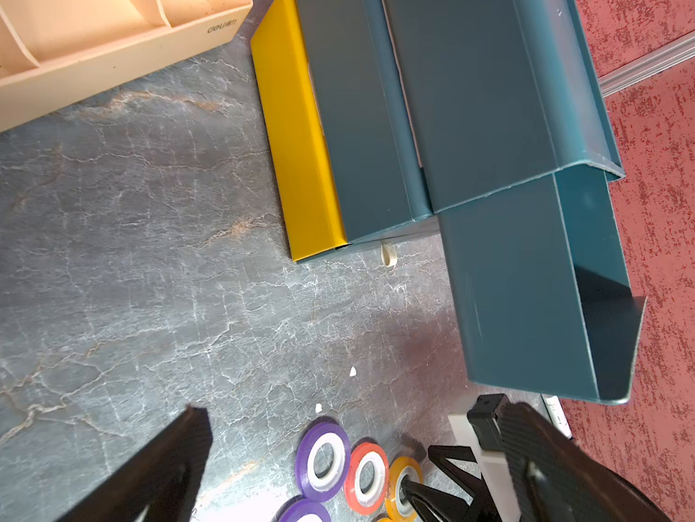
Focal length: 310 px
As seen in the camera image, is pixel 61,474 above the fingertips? No
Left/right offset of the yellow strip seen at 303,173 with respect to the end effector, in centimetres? Left 4.2 cm
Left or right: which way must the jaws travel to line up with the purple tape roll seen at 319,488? Left
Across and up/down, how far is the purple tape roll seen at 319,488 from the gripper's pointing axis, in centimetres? Left 3.0 cm, then down 19.4 cm
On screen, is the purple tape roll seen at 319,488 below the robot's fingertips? Yes
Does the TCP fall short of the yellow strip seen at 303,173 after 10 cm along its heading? Yes
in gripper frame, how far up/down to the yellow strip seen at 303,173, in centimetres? Up 2.4 cm
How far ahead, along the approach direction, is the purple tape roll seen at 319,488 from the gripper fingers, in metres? 0.079 m
